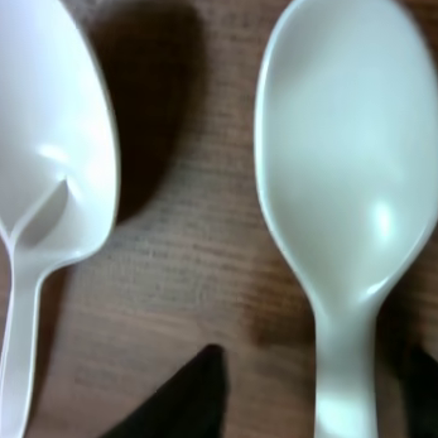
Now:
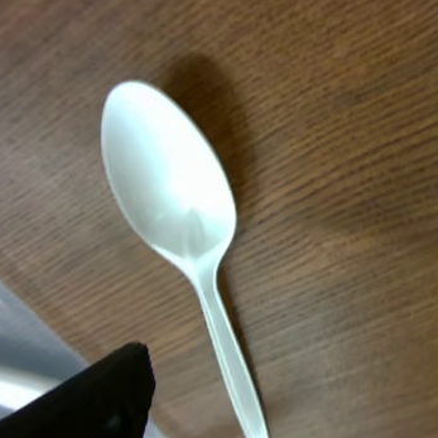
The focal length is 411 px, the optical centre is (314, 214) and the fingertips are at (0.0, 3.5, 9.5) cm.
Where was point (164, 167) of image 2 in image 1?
[42, 116]
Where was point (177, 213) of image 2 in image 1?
[38, 174]
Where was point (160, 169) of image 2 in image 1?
[33, 116]
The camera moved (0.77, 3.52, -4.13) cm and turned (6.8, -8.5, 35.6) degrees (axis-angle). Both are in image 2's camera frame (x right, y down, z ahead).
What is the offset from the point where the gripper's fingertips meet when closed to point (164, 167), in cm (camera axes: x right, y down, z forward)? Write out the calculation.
Same point in image 1: (42, 116)
Lens distortion: small
Corrected for the turn = (42, 116) rotated by (-6.8, 8.5, -35.6) degrees = (127, 313)
Disparity in y = 313 - 167 = 146 px
Pixels from centre = 313 - 214 = 99 px
Depth = (focal length * move down - pixels from centre * move ahead) / disparity = (411 * 3.52 - 99 * (-4.13)) / 146 = (1446.72 - (-408.87)) / 146 = 1855.59 / 146 = 12.7 cm
Right of the camera = (x - centre x) * depth / focal length = (164 - 314) * 12.7 / 411 = -4.6 cm
Down from the camera = (y - centre y) * depth / focal length = (167 - 214) * 12.7 / 411 = -1.5 cm
Offset = (right, down, depth) - fingertips = (-4.6, -1.5, 12.7) - (0.0, 3.5, 9.5) = (-4.6, -5.0, 3.2) cm
Between the fingers? no
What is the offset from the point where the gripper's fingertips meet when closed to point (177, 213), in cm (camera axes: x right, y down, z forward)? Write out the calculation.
Same point in image 1: (38, 174)
Lens distortion: small
Corrected for the turn = (38, 174) rotated by (-6.8, 8.5, -35.6) degrees = (152, 361)
Disparity in y = 361 - 213 = 148 px
Pixels from centre = 361 - 214 = 147 px
Depth = (focal length * move down - pixels from centre * move ahead) / disparity = (411 * 3.52 - 147 * (-4.13)) / 148 = (1446.72 - (-607.11)) / 148 = 2053.83 / 148 = 13.9 cm
Right of the camera = (x - centre x) * depth / focal length = (177 - 314) * 13.9 / 411 = -4.6 cm
Down from the camera = (y - centre y) * depth / focal length = (213 - 214) * 13.9 / 411 = 0.0 cm
Offset = (right, down, depth) - fingertips = (-4.6, 0.0, 13.9) - (0.0, 3.5, 9.5) = (-4.6, -3.5, 4.4) cm
Between the fingers? no
